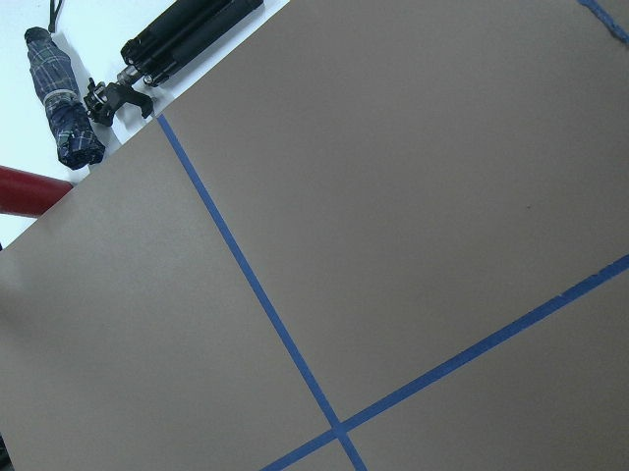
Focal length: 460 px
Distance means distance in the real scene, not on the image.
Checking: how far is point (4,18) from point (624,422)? 1019 millimetres
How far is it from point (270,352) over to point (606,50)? 415 millimetres
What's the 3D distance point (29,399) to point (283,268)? 380 millimetres
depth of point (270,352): 470 millimetres
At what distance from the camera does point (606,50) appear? 391 millimetres
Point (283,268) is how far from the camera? 472 millimetres
